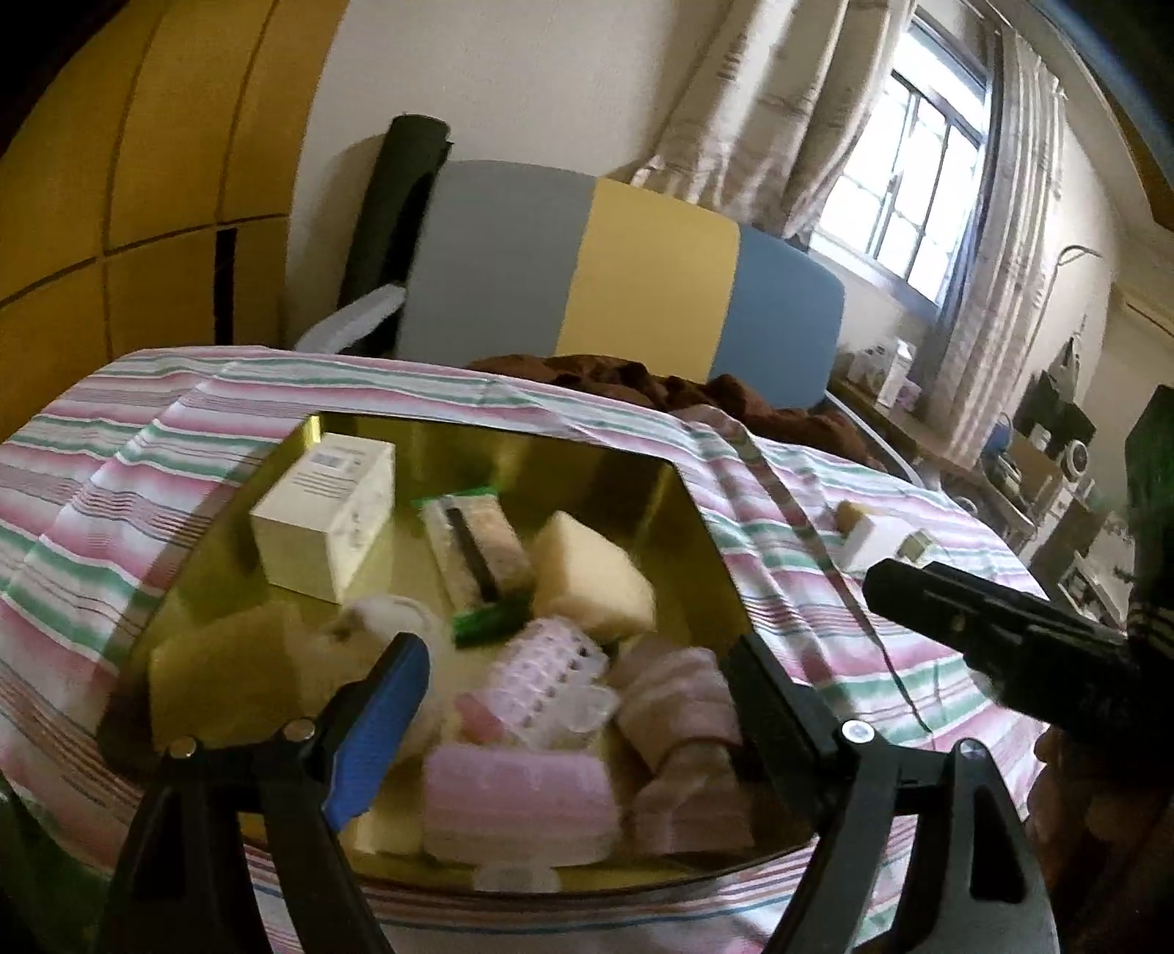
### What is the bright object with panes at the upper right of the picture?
A window

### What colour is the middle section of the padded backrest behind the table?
The middle section is yellow.

### How far back from the lens is the tray at pixel (602, 470)?
I'd estimate 329 mm.

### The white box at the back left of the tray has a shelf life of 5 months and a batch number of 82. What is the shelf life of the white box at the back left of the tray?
5 months

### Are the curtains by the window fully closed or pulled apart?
They are pulled apart, so the window shows between them.

### Please tell me whether the curler at pixel (544, 679) or the item at pixel (481, 547) is farther from the camera.
The item at pixel (481, 547) sits farther back.

